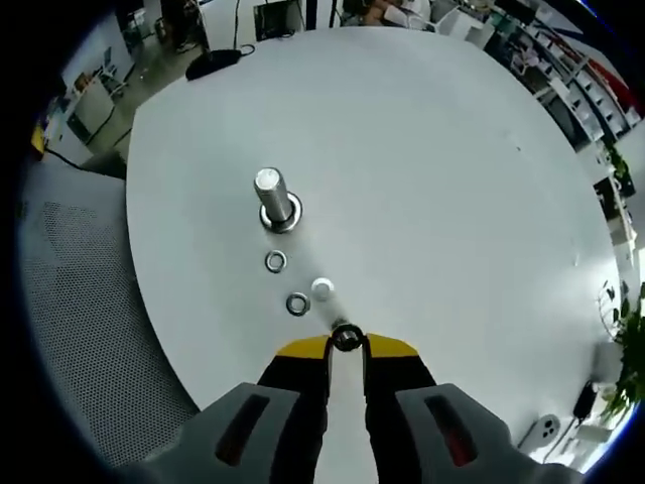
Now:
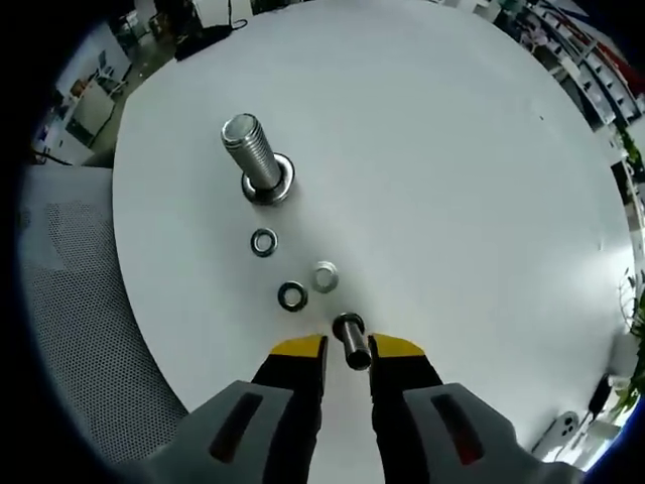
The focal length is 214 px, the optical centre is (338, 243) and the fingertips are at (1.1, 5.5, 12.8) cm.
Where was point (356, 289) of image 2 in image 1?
[349, 299]
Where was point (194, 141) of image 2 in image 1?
[208, 165]
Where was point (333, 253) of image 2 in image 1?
[333, 270]
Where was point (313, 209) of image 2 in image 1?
[317, 235]
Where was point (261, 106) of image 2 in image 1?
[268, 134]
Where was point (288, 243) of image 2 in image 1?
[296, 263]
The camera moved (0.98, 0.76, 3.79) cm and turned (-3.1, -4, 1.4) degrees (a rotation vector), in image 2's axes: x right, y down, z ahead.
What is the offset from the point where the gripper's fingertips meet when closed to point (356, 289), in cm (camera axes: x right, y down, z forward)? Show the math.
Same point in image 1: (349, 299)
Lens distortion: small
Without the rotation = (349, 299) rotated by (3.1, 4, -1.4) degrees = (365, 287)
Disparity in x = 365 - 356 = 9 px, too small to triangulate
Depth by eye ~ 13.3 cm
Right of the camera = (x - centre x) * depth / focal length = (356 - 338) * 13.3 / 214 = 1.1 cm
Down from the camera = (y - centre y) * depth / focal length = (289 - 243) * 13.3 / 214 = 2.9 cm
Offset = (right, down, depth) - fingertips = (1.1, 2.9, 13.3) - (1.1, 5.5, 12.8) = (0.0, -2.6, 0.5) cm
Between the fingers? no
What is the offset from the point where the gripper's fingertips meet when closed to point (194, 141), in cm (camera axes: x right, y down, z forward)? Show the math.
Same point in image 1: (208, 165)
Lens distortion: too large to triangulate
Depth by eye ~ 15.0 cm
Right of the camera ~ -13.6 cm
Down from the camera ~ -9.6 cm
Offset = (right, down, depth) - fingertips = (-13.6, -9.6, 15.0) - (1.1, 5.5, 12.8) = (-14.7, -15.1, 2.2) cm
Between the fingers? no
